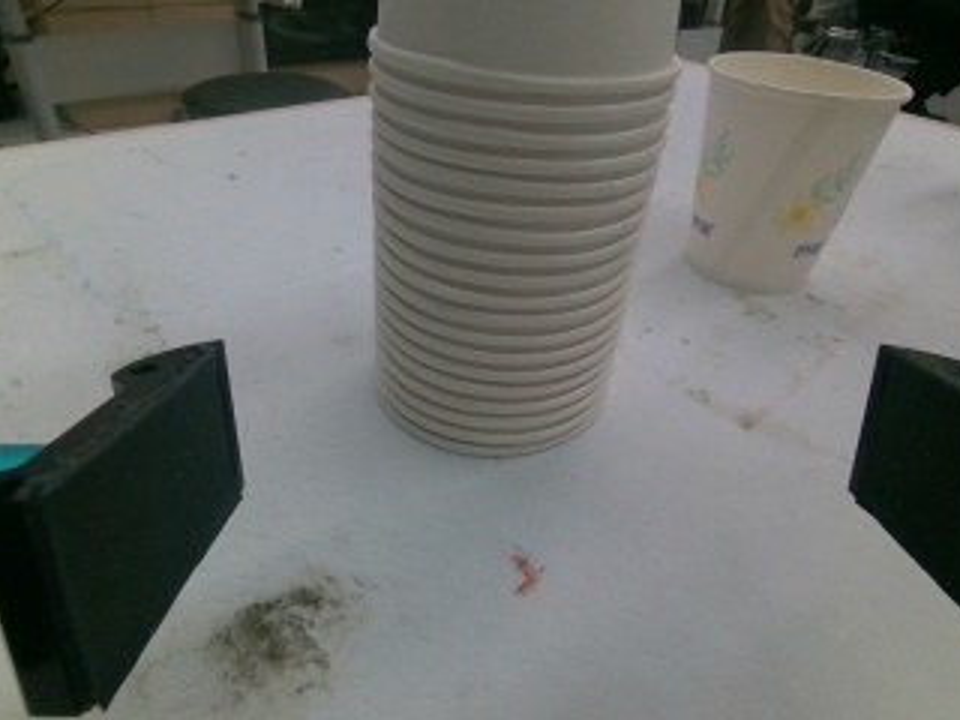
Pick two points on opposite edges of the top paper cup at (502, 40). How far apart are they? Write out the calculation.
Physical size ≈ 6.1 cm
Edges: (385, 40), (673, 40)
Apparent size = 673 − 385 = 288 px
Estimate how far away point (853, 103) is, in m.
0.221
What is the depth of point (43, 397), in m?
0.188
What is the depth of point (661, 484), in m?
0.178
